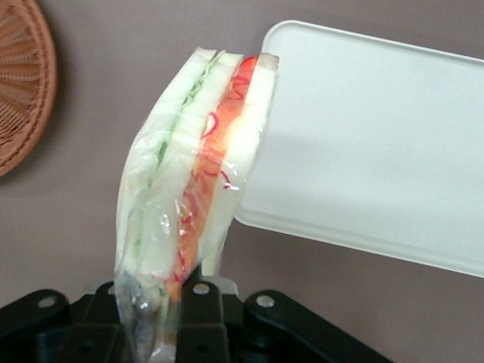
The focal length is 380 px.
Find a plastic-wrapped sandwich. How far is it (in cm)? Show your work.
Location: (197, 143)
Edges: (122, 181), (231, 220)
Size in the image = sqrt((231 - 122)^2 + (220 - 181)^2) = 116 px
Physical size ≈ 5.0 cm
Depth = focal length * physical size / size in the image = 380 * 5.0 / 116 = 16.4 cm
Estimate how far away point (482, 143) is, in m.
0.472
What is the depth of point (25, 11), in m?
0.448
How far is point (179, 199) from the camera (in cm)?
15.3
